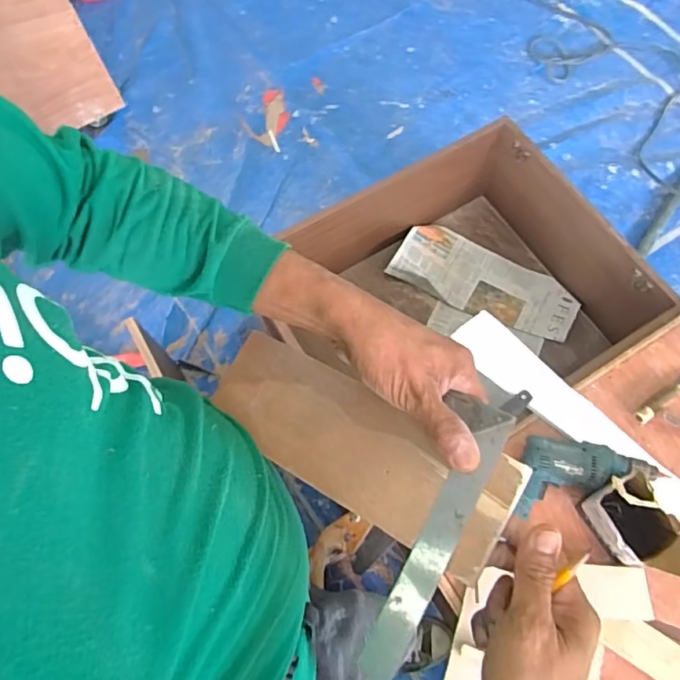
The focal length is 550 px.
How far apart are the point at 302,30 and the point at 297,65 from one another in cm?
20.8

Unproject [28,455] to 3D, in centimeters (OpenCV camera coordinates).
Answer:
(-12.8, 4.7, 22.9)

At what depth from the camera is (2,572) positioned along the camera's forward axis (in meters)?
0.201

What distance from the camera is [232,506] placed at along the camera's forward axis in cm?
35.4

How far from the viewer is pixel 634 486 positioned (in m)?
0.921

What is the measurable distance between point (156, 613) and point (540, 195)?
1369mm

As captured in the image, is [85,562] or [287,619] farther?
[287,619]

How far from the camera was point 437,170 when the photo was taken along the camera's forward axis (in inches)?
54.24

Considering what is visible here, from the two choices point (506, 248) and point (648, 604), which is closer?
point (648, 604)

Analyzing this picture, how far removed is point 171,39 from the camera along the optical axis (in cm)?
201.2

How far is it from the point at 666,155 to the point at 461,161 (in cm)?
73.3

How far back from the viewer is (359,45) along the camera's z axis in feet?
6.237

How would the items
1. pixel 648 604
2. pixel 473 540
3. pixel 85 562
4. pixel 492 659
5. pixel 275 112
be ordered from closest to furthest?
pixel 85 562 → pixel 492 659 → pixel 473 540 → pixel 648 604 → pixel 275 112

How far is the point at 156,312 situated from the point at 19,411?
136.1cm

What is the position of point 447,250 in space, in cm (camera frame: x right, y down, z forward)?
(30.4, -25.4, 153.6)

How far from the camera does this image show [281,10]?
2.031 metres

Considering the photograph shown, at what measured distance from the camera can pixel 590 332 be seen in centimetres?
144.7

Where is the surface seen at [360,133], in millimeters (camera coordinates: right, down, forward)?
(68, -667, 1764)

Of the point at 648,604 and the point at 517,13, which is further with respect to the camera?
the point at 517,13

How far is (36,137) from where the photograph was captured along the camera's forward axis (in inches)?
14.45

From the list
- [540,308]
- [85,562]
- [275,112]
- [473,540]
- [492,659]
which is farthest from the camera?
[275,112]

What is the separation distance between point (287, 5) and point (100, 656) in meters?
2.273

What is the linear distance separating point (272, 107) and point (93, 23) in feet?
2.539
